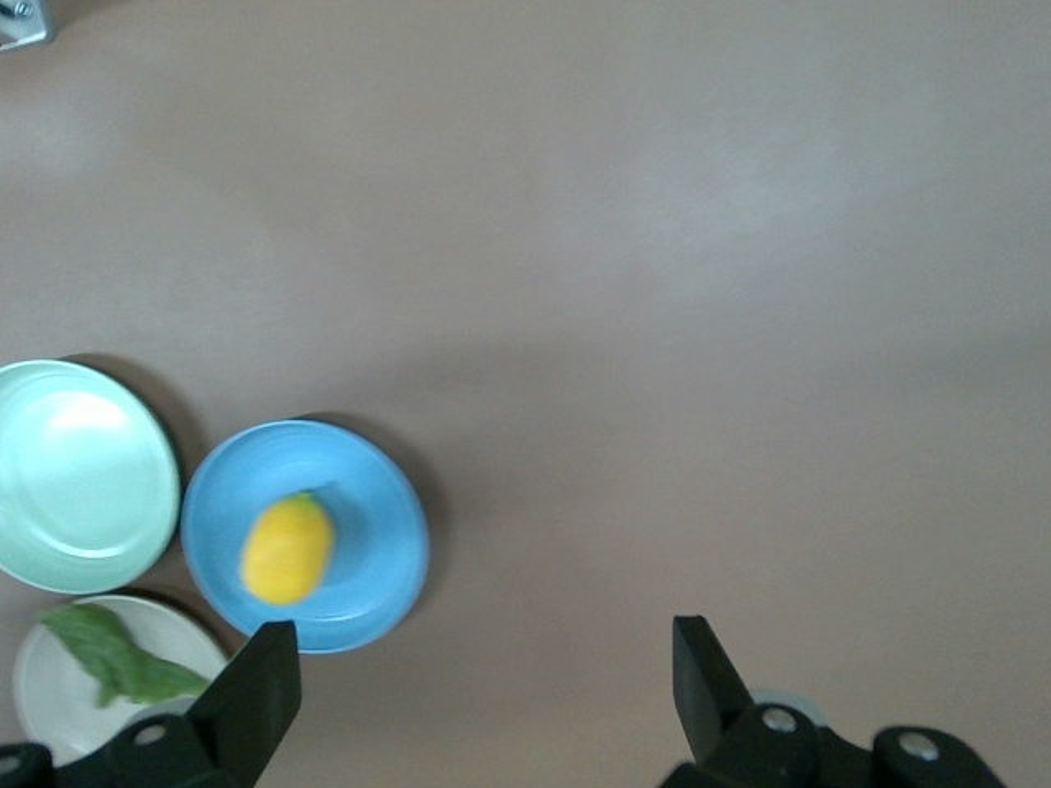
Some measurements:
dist the blue plate seen at (275, 460) to the lemon seen at (286, 557): 8.4 centimeters
gripper opening for the lemon seen at (286, 557): 6.2 centimeters
